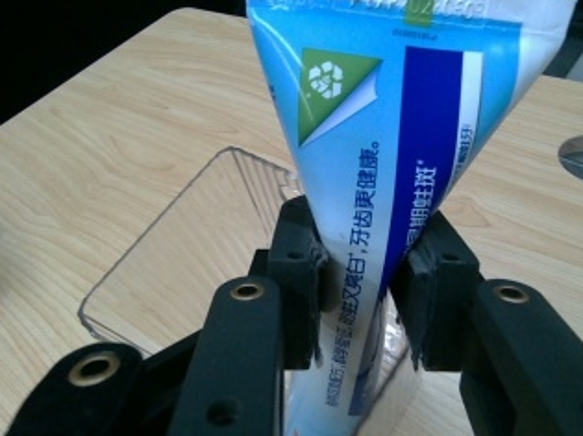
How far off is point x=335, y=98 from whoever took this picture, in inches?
2.6 inches
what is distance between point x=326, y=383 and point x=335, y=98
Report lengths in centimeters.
6.5 centimeters
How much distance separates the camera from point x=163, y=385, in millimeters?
66 millimeters
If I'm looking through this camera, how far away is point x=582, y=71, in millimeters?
1192 millimeters
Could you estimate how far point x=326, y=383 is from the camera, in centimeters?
9.3 centimeters
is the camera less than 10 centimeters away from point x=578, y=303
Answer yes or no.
no
